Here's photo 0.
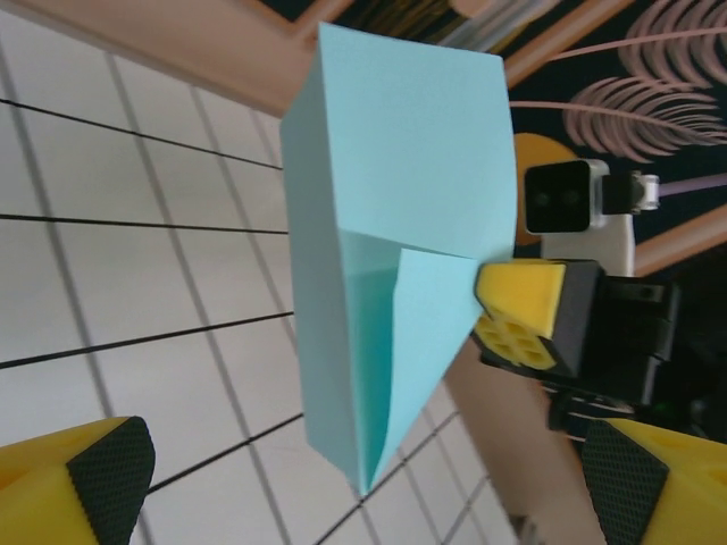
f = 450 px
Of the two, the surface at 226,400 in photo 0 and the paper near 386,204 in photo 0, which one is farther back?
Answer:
The surface at 226,400 in photo 0
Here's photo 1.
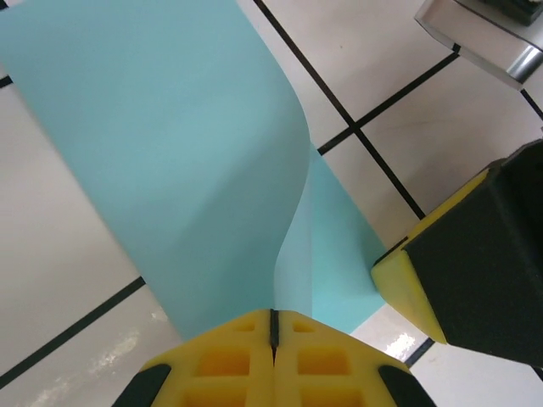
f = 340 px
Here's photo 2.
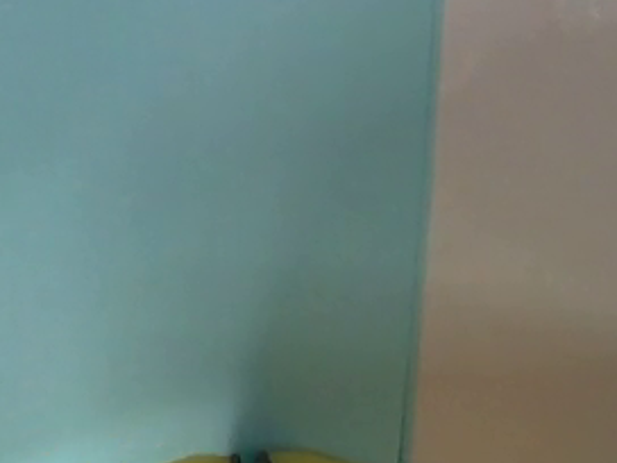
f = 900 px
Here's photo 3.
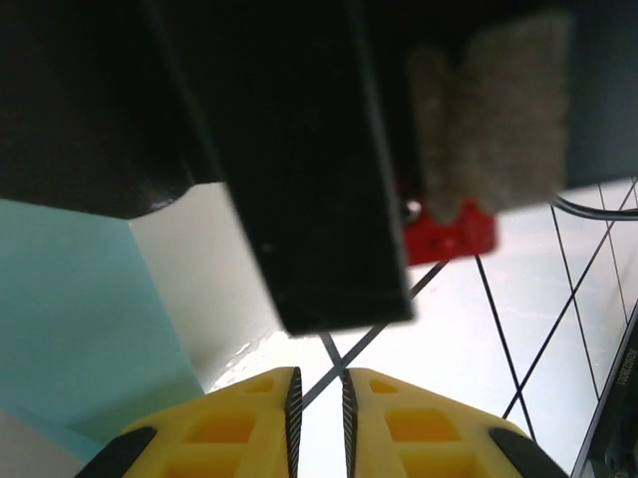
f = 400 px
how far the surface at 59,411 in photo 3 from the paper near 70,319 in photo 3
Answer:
Approximately 2.0 centimetres
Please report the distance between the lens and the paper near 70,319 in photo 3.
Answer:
Approximately 8.8 centimetres
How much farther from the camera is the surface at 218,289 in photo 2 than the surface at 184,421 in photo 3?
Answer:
2.5 centimetres
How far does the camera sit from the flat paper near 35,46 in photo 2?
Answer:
Approximately 9.5 centimetres
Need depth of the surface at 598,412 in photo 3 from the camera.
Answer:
Approximately 30.6 centimetres
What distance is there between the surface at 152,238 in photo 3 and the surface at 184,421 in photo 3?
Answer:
Approximately 5.0 centimetres
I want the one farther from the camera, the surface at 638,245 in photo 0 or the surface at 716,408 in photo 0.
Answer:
The surface at 638,245 in photo 0
